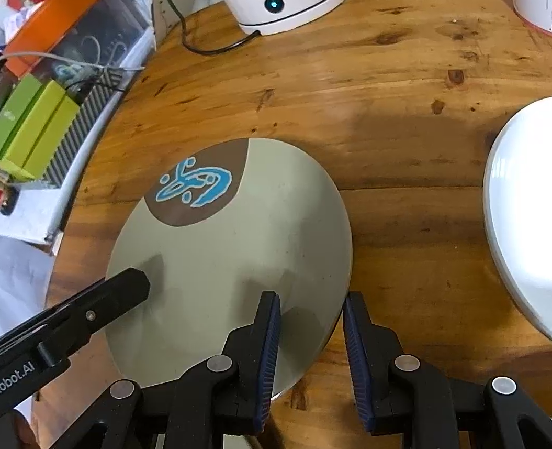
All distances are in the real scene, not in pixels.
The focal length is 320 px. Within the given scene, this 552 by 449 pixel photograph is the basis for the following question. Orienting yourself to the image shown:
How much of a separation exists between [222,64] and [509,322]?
35.3 centimetres

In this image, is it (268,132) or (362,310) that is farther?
(268,132)

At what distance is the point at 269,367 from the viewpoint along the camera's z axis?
0.091m

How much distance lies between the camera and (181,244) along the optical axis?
0.178 metres

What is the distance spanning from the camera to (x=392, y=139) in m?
0.193

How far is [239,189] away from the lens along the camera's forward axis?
17.3 cm

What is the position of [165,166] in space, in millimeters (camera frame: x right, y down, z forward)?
(-104, -53, 288)

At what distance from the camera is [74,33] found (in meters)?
0.424

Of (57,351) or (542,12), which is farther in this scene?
(542,12)

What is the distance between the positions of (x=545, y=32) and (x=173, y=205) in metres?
0.329

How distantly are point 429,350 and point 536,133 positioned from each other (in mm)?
112

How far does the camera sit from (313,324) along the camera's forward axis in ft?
0.398

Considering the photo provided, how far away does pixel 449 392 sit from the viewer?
0.199ft

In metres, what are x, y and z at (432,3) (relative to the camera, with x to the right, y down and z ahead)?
(0.148, -0.217, 0.234)

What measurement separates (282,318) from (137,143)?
0.288 metres

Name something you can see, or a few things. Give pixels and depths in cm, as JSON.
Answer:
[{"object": "round wooden table", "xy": [413, 72], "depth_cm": 20.8}, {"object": "grey-green plate", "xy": [230, 261], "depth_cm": 16.1}]

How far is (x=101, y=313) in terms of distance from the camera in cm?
13.5

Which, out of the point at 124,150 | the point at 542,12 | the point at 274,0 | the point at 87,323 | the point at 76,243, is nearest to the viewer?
the point at 87,323
